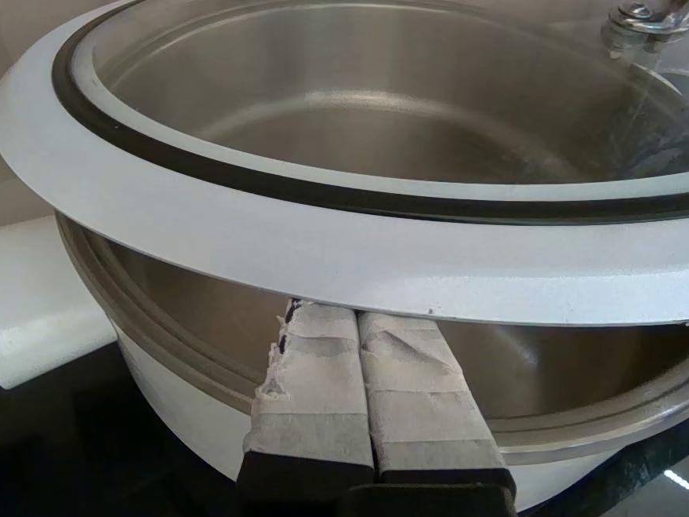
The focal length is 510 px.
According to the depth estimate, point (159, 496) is 229 mm from the camera.
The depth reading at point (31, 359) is 178 mm.
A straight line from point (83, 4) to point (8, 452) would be 310 mm long.
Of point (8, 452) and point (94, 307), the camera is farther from point (8, 452).
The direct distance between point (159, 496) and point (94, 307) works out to 101 mm.
